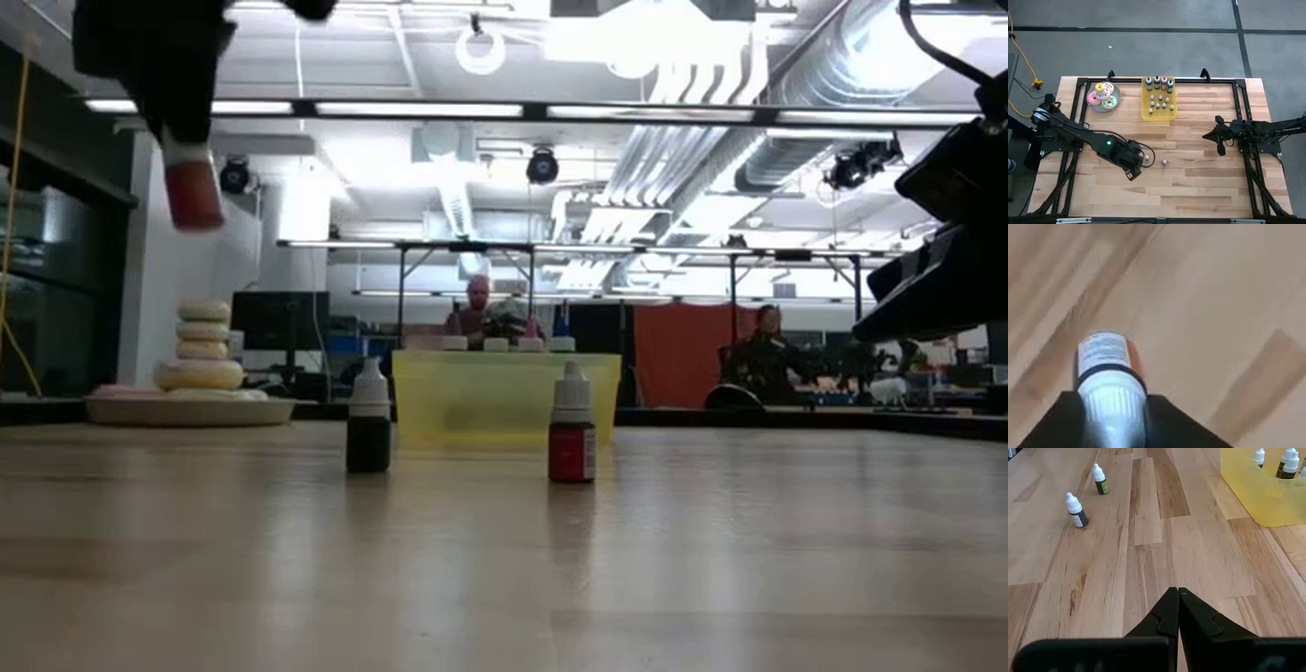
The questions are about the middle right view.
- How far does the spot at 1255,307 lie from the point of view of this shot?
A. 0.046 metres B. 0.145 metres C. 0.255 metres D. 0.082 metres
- C
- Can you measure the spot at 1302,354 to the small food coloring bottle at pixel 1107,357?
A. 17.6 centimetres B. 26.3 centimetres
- A
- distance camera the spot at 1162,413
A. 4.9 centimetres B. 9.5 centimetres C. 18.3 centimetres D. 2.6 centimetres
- B
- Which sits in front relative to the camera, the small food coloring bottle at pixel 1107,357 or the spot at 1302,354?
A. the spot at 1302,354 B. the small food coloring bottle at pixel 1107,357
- B
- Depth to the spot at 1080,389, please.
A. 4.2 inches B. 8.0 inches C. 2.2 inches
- A
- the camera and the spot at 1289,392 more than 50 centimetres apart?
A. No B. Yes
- A
